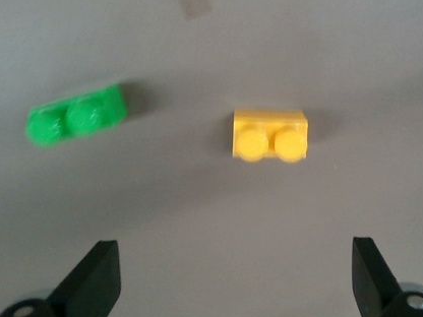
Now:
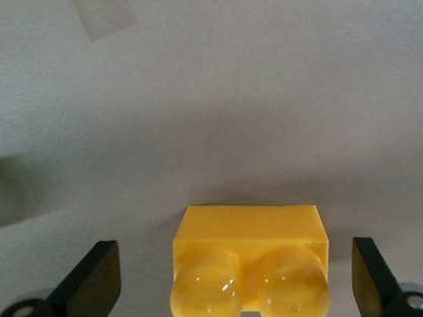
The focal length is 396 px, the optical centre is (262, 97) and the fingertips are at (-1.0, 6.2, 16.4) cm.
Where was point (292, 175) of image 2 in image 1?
[290, 94]
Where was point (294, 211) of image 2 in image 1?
[291, 113]
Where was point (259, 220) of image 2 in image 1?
[273, 115]
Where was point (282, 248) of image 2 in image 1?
[285, 125]
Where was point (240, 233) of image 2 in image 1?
[264, 119]
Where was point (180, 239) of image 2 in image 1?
[236, 120]
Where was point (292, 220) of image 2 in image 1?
[290, 115]
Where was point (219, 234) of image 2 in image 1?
[254, 119]
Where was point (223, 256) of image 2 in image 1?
[257, 128]
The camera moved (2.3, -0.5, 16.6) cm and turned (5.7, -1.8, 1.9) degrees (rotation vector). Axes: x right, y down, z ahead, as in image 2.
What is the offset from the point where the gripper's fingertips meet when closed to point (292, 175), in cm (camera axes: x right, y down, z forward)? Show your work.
Same point in image 1: (290, 94)
Lens distortion: small
Corrected for the turn = (290, 94) rotated by (-5.7, 1.8, -1.9) degrees = (303, 132)
Disparity in y = 132 - 175 = -43 px
Pixels from centre = 132 - 97 = 35 px
Depth = (focal length * move down - pixels from centre * move ahead) / disparity = (396 * (-0.5) - 35 * 16.6) / (-43) = (-198 - 581) / (-43) = -779 / (-43) = 18.1 cm
Right of the camera = (x - centre x) * depth / focal length = (292 - 262) * 18.1 / 396 = 1.4 cm
Down from the camera = (y - centre y) * depth / focal length = (175 - 97) * 18.1 / 396 = 3.6 cm
From the fingertips = (right, down, depth) - fingertips = (1.4, 3.6, 18.1) - (-1.0, 6.2, 16.4) = (2.4, -2.6, 1.7) cm
If I closed now, would that point be between the fingertips? no
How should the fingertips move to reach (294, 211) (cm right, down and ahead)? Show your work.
Same point in image 1: (291, 113)
Lens distortion: small
Corrected for the turn = (291, 113) rotated by (-5.7, 1.8, -1.9) degrees = (305, 152)
Disparity in y = 152 - 211 = -59 px
Pixels from centre = 152 - 97 = 55 px
Depth = (focal length * move down - pixels from centre * move ahead) / disparity = (396 * (-0.5) - 55 * 16.6) / (-59) = (-198 - 913) / (-59) = -1111 / (-59) = 18.8 cm
Right of the camera = (x - centre x) * depth / focal length = (294 - 262) * 18.8 / 396 = 1.5 cm
Down from the camera = (y - centre y) * depth / focal length = (211 - 97) * 18.8 / 396 = 5.4 cm
From the fingertips = (right, down, depth) - fingertips = (1.5, 5.4, 18.8) - (-1.0, 6.2, 16.4) = (2.5, -0.8, 2.4) cm
If I closed now, would that point be between the fingertips? no
